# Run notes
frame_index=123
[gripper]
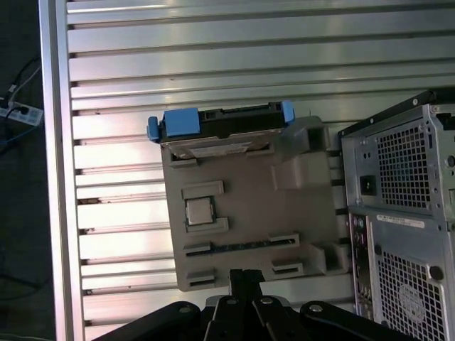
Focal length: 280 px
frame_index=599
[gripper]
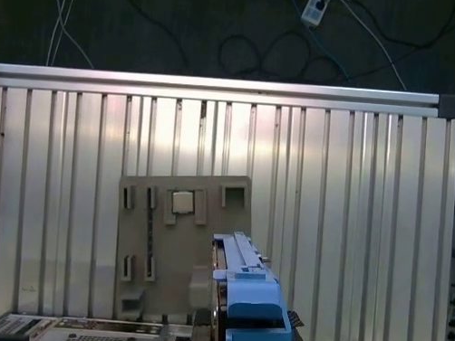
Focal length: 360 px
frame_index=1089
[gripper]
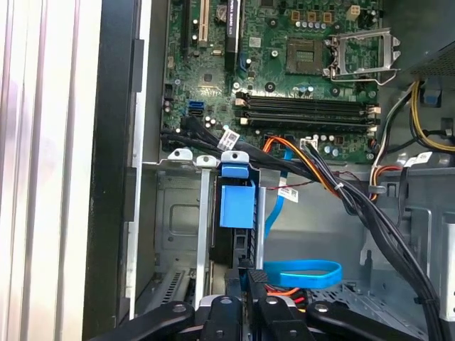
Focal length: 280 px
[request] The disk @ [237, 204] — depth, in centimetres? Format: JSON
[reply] {"answer_cm": 17.6}
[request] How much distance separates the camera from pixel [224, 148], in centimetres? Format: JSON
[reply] {"answer_cm": 25.2}
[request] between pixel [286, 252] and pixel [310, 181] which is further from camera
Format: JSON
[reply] {"answer": "pixel [286, 252]"}
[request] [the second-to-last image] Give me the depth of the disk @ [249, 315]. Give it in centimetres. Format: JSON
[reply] {"answer_cm": 12.1}
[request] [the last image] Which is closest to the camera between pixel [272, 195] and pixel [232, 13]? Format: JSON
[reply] {"answer": "pixel [232, 13]"}
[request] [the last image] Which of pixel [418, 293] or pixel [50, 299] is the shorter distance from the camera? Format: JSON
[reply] {"answer": "pixel [418, 293]"}
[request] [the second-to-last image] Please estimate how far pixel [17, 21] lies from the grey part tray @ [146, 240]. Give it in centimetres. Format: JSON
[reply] {"answer_cm": 133.8}
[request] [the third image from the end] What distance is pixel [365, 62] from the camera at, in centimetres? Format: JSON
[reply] {"answer_cm": 38.9}
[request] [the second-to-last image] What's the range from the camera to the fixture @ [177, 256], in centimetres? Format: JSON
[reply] {"answer_cm": 55.5}
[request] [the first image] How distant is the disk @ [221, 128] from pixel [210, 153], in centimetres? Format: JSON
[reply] {"answer_cm": 8.6}
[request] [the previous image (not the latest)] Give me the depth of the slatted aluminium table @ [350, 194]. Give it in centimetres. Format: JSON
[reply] {"answer_cm": 57.8}
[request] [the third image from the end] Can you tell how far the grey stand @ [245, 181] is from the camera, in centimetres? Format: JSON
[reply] {"answer_cm": 37.0}
